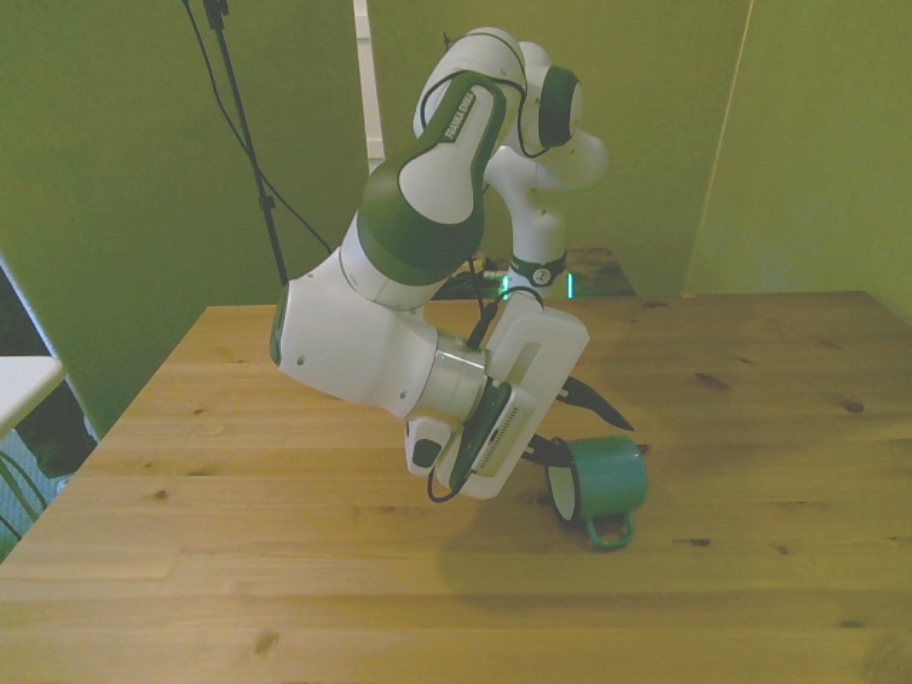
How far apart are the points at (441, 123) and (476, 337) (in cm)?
18.5
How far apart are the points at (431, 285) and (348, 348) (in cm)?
8.6
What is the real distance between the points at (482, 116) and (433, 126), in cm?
7.0
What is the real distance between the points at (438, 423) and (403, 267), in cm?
13.8
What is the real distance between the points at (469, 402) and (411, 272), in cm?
12.0
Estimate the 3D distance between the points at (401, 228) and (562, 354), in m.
0.181
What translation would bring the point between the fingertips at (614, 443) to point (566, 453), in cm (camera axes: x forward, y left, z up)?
-1.0, 5.1, -0.8
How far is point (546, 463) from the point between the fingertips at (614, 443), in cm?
7.5
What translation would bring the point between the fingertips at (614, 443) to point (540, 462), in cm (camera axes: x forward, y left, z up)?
-1.7, 7.7, -1.5
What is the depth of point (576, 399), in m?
0.516
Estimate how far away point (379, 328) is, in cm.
44.5
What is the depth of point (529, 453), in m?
0.536
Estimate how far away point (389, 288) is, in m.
0.458
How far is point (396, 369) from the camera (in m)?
0.448
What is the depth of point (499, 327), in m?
0.482
